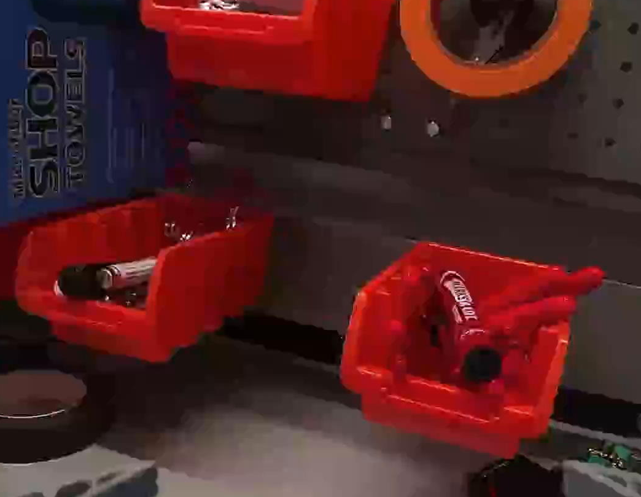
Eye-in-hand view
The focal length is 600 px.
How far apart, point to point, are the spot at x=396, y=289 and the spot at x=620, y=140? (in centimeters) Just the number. 20.3
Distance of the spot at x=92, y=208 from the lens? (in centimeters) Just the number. 42.5
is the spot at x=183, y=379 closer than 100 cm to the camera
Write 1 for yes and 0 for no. 1
